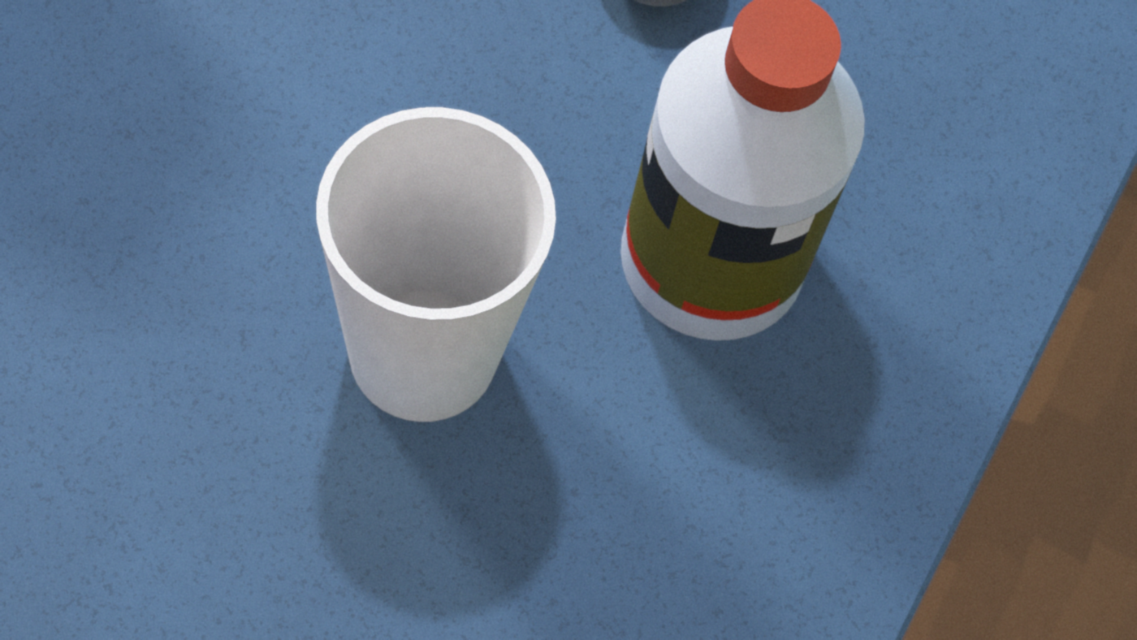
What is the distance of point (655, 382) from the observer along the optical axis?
28.36 inches

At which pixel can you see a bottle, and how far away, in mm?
(741, 171), 642 mm

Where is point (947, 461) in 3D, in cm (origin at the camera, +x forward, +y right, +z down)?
(71.9, 11.8, 4.4)

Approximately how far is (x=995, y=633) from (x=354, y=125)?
1009 millimetres

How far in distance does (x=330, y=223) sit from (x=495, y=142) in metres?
0.05

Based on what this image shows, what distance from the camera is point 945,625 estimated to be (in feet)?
5.38

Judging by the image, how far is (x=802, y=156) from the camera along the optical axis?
2.103 ft

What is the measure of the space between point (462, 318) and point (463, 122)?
6.0 cm

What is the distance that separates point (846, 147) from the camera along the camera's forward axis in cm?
65.1

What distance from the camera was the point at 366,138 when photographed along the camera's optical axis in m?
0.64

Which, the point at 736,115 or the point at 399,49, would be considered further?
the point at 399,49

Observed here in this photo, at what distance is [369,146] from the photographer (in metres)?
0.64

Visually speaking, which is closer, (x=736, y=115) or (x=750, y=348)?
(x=736, y=115)

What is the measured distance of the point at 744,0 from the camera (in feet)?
2.57

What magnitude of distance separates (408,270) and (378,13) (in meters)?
0.11

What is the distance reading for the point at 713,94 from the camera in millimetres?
639

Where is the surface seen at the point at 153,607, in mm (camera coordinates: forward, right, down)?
(675, -122, 84)

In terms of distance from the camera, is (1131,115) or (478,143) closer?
(478,143)
